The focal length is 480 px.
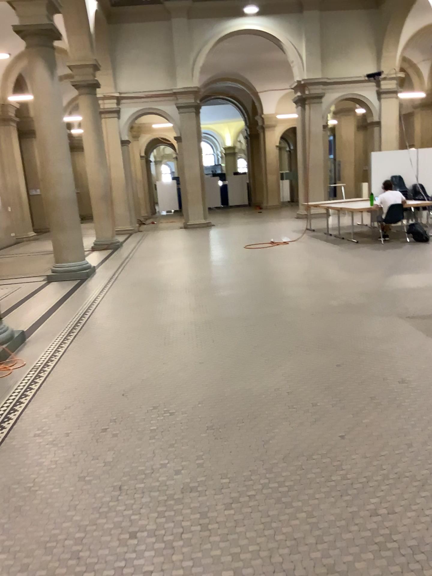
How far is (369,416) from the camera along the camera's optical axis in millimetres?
2910

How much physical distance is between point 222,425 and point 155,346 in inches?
65.1

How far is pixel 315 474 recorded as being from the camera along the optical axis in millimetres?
2393

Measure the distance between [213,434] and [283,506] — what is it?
75 cm

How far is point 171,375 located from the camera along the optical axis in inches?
149

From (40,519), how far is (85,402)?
122cm

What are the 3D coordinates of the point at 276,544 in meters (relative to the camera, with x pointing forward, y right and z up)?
(1.97, 0.25, -1.08)

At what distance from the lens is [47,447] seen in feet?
9.36

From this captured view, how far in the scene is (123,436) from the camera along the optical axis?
9.53ft

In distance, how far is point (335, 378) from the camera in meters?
3.51

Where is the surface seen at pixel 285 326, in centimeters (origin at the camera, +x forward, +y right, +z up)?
(475, 70, -44)

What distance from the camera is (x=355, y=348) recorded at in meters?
4.04

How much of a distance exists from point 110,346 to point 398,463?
2.89 m

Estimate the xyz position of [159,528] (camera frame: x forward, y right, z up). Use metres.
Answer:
(2.11, -0.24, -1.09)

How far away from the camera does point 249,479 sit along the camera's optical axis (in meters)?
2.40

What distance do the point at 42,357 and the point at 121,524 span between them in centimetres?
255

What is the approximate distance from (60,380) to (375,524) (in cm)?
266

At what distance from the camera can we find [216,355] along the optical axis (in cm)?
412
